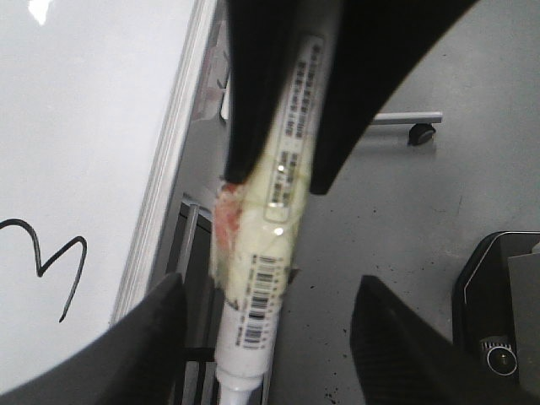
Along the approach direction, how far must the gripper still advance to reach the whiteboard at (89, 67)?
7.8 in

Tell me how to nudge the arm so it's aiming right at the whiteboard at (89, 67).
left 4.7 in, up 1.8 in

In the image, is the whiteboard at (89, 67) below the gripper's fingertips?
no

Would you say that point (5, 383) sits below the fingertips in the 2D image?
yes

